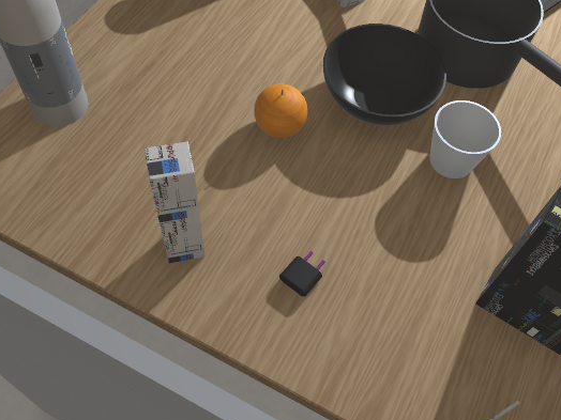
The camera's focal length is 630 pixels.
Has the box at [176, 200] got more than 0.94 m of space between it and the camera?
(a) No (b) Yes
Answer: (a)
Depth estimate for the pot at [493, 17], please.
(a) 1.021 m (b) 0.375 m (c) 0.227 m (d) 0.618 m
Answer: (a)
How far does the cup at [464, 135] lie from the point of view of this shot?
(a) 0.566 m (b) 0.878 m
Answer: (b)
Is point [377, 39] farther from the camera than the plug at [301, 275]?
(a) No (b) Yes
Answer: (b)
